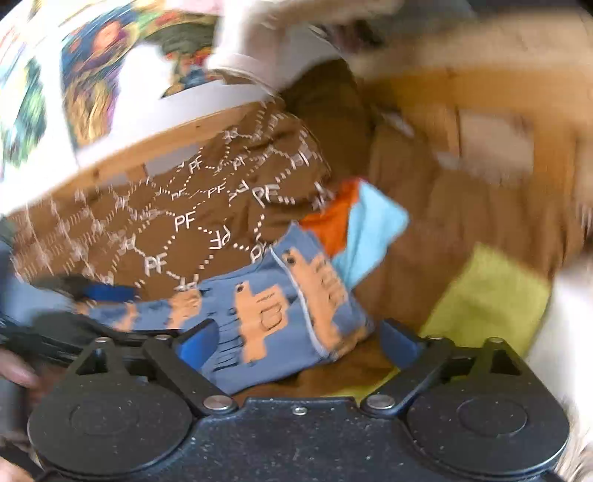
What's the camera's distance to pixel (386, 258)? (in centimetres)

18.4 centimetres

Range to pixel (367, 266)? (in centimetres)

19.6 centimetres

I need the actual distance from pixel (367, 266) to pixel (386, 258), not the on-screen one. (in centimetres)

1.8 centimetres

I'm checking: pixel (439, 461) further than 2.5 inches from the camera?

no

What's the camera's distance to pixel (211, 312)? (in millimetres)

253 millimetres

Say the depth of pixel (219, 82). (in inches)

22.6 inches

